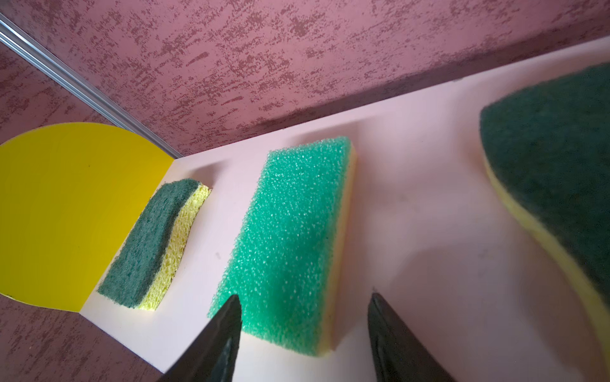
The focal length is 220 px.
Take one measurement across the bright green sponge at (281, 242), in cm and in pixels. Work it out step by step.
Actual span ≈ 11.1 cm
Edge pixels: (268, 340), (294, 147)
Span in the image = √((294 − 268)² + (340 − 147)²) = 195 px
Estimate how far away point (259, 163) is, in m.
0.213
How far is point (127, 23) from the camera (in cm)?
35.9
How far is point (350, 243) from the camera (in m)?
0.123
